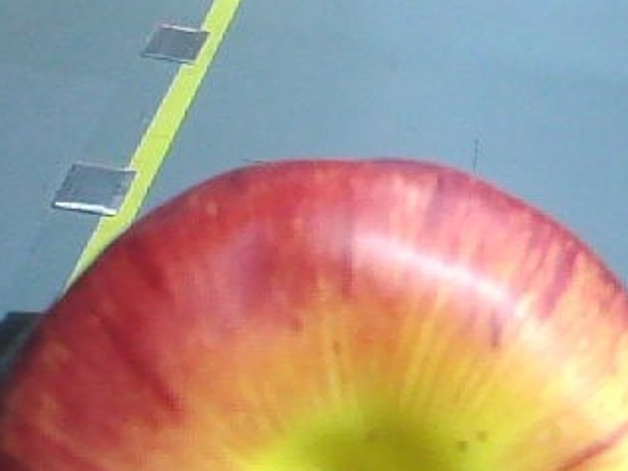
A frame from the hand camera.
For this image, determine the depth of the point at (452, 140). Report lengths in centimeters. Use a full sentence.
Seen from the camera, the point at (452, 140) lies at a depth of 187 centimetres.
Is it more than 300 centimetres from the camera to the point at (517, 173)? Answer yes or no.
no
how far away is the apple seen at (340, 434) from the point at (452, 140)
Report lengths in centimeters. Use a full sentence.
distance from the point at (452, 140) to the apple seen at (340, 434) is roughly 181 centimetres
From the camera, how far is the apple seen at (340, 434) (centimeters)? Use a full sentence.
In camera coordinates, the apple seen at (340, 434) has a depth of 9 centimetres.
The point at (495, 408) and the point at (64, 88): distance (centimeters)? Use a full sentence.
distance from the point at (495, 408) to the point at (64, 88) is roughly 197 centimetres
